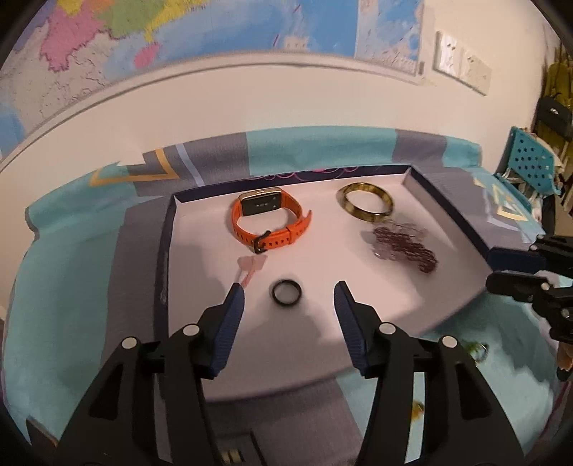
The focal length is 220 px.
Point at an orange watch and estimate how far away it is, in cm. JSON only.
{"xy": [253, 203], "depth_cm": 20.9}
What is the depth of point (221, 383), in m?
0.111
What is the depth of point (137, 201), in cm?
25.5
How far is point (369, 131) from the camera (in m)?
0.315
